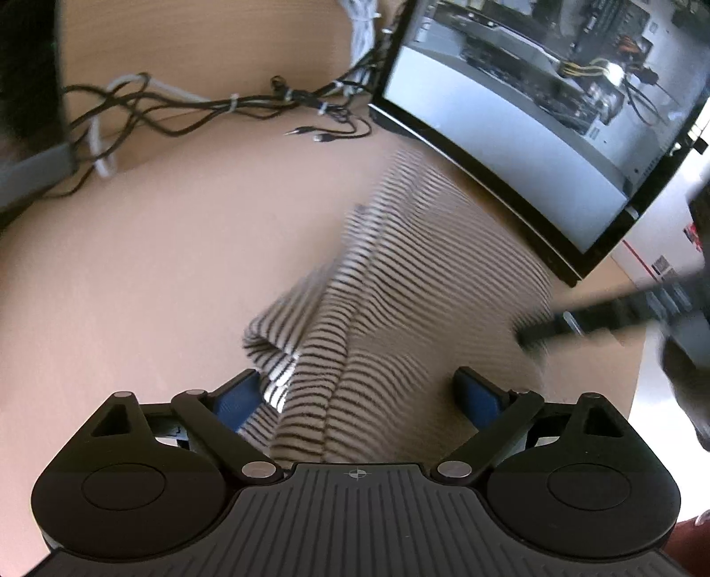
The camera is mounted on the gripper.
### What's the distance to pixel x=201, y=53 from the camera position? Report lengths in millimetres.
257 mm

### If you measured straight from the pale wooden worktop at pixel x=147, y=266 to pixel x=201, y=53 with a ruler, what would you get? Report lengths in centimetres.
24.8 cm

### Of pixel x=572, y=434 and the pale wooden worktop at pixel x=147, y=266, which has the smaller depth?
pixel x=572, y=434

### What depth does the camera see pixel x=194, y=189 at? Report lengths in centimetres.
24.8 cm

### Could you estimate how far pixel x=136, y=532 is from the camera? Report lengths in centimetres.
3.7 cm

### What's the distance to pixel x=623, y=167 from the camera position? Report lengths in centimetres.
21.7 cm

